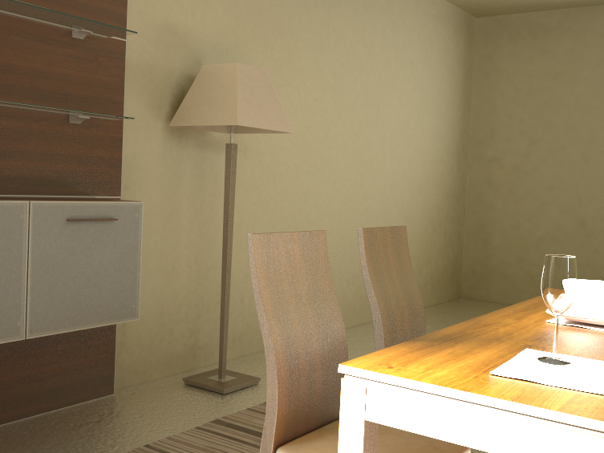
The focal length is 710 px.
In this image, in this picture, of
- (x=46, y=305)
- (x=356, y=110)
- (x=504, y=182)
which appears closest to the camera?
(x=46, y=305)

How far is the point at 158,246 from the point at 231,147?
0.69 metres

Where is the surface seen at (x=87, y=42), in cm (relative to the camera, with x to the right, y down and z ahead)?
(-105, -90, 344)

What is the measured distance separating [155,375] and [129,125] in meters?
1.42

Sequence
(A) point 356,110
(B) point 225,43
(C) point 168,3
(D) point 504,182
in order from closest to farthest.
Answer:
(C) point 168,3
(B) point 225,43
(A) point 356,110
(D) point 504,182

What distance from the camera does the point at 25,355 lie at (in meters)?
3.29

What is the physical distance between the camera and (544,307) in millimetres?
2318

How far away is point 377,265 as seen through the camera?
2403 millimetres

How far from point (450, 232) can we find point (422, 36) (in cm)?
203

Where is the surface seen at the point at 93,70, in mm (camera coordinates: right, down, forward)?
(-1030, -769, 3488)

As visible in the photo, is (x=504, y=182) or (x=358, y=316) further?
(x=504, y=182)

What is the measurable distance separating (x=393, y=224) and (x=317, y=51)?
185cm

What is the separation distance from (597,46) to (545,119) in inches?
32.5

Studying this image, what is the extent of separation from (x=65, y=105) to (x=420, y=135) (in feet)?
13.0

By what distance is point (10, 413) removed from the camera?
3.25 meters

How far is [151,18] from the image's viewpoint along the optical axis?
382 cm

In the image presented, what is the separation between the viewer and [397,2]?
19.9 feet

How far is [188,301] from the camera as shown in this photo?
422 centimetres

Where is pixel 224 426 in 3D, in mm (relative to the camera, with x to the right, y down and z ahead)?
(-361, 936, 3347)

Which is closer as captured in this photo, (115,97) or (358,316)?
(115,97)

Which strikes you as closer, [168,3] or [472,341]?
[472,341]

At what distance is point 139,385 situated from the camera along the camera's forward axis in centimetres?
395

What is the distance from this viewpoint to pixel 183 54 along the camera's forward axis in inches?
159
